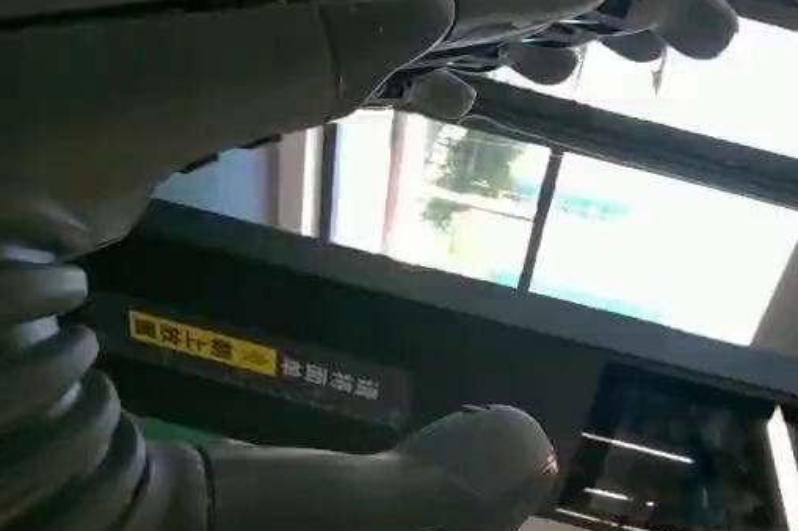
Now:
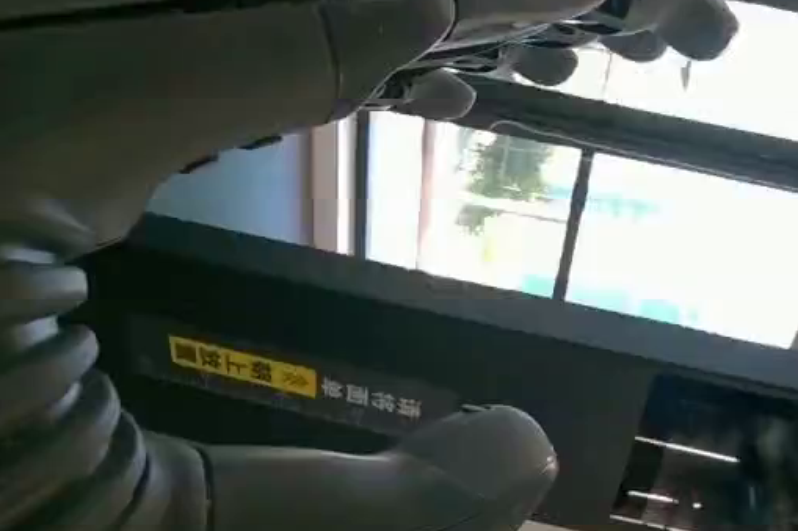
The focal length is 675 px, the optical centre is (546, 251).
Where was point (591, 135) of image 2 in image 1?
[563, 135]
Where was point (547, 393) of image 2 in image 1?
[503, 379]
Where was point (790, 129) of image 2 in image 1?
[756, 137]
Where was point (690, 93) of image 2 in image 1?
[661, 96]
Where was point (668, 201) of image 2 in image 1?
[634, 202]
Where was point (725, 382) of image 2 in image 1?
[672, 373]
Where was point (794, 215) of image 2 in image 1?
[754, 221]
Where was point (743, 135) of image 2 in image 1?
[710, 141]
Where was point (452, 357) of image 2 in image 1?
[411, 341]
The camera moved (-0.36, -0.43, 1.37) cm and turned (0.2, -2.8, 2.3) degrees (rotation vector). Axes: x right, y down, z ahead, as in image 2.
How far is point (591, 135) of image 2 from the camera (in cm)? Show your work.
Same point in image 1: (563, 135)
Lens distortion: small
Without the rotation = (563, 135) rotated by (-0.2, 2.8, -2.3) degrees = (591, 136)
Shift in y = 136 - 135 = 1 px, too small to triangulate
Depth by eye ≈ 240.9 cm
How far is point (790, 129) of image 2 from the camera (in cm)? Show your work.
Same point in image 1: (756, 137)
Lens distortion: small
Without the rotation = (756, 137) rotated by (-0.2, 2.8, -2.3) degrees = (788, 128)
Shift in x = 788 - 790 = -2 px, too small to triangulate
Depth by eye ≈ 224.2 cm
